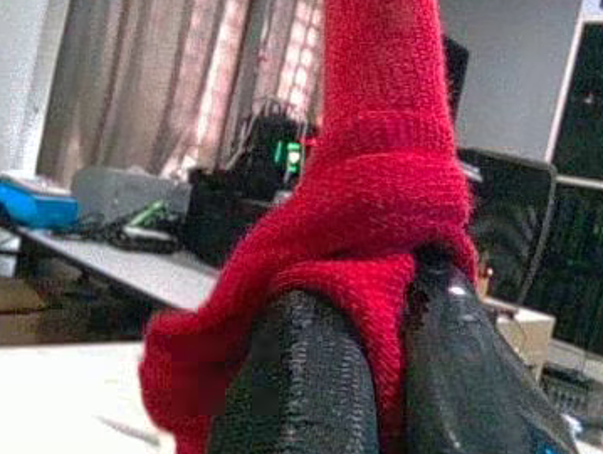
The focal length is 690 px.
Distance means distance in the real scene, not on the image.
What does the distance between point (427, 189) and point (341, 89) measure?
24 millimetres

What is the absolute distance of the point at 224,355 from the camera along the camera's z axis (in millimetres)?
93

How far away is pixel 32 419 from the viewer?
50.9 centimetres

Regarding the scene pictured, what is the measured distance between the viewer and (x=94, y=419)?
20.20 inches

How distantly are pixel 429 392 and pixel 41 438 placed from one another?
48.5cm

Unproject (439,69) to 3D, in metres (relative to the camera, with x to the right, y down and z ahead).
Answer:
(0.020, -0.023, 0.099)

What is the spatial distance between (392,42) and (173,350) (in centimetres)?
5.5

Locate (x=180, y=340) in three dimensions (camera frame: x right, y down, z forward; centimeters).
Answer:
(-1.7, 1.6, 9.7)

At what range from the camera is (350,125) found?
95 millimetres

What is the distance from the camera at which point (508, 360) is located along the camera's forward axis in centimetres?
6.7

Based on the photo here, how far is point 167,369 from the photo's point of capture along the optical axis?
0.331 ft

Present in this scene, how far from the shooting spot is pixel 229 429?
62 millimetres

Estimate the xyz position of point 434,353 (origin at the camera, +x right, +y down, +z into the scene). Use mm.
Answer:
(13, 12, 66)

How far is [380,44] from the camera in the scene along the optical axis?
3.93 inches

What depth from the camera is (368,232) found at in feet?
0.270
